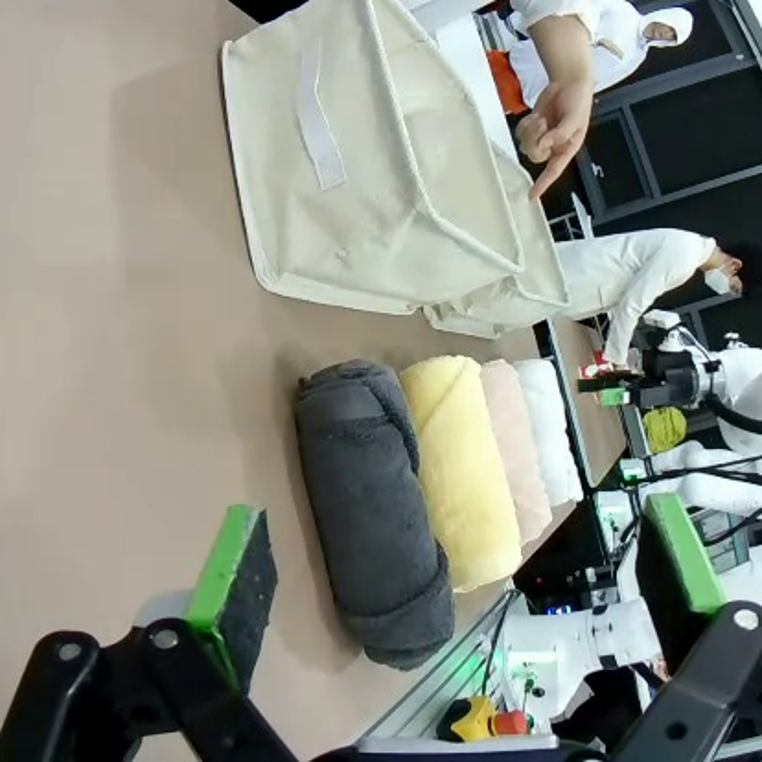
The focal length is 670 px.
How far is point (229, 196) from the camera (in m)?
0.453
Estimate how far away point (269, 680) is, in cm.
34.0
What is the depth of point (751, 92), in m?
4.094
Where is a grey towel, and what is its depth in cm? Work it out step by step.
Pixel: (376, 505)
Edges: (318, 531), (425, 504)
Apparent span = √((425 − 318)² + (531 − 504)²) = 110 px
Real span ≈ 7.4 cm
Depth = focal length × real span ÷ apparent span = 670 × 7.4 ÷ 110 = 45.1 cm
